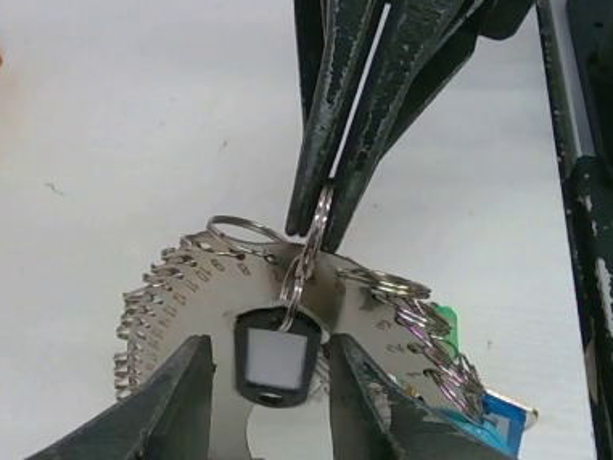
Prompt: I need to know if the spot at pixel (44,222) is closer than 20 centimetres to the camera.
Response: nope

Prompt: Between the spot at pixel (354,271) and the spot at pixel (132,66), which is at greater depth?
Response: the spot at pixel (132,66)

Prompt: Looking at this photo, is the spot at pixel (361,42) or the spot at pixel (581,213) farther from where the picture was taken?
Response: the spot at pixel (581,213)

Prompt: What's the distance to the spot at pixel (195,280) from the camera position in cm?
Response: 16.3 centimetres

